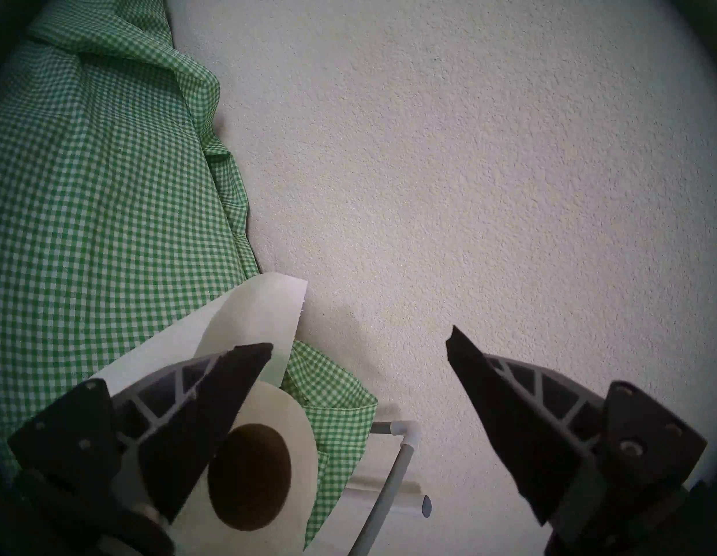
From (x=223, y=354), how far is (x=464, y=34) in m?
0.268

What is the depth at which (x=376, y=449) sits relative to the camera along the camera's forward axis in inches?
15.11

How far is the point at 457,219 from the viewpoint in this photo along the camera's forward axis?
239 mm

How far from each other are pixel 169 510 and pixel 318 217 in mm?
275

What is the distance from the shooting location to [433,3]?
18.5cm

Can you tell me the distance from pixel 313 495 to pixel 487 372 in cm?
12.0

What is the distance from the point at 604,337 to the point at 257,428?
276 millimetres

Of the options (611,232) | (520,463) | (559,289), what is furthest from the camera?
(559,289)

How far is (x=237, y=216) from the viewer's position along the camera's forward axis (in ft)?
1.034

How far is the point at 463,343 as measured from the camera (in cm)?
10.4

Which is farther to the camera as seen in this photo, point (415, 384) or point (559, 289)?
point (415, 384)

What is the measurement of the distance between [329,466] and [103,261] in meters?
0.224

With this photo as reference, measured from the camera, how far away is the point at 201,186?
240 millimetres

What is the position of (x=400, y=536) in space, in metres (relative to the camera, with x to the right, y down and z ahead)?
(0.078, 0.476, 0.447)

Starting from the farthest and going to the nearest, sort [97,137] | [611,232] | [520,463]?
1. [611,232]
2. [97,137]
3. [520,463]

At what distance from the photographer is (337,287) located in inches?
12.63

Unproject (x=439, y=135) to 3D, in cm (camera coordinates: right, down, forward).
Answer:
(6.7, -11.8, 22.3)

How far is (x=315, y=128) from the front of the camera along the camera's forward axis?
26.8cm

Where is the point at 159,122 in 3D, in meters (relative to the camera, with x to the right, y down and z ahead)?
(-0.180, -0.140, 0.222)

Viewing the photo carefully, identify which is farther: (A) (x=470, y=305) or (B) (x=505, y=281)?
(A) (x=470, y=305)

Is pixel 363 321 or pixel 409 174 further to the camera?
pixel 363 321

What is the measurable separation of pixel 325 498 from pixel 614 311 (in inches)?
11.09

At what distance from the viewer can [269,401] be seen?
0.133 metres
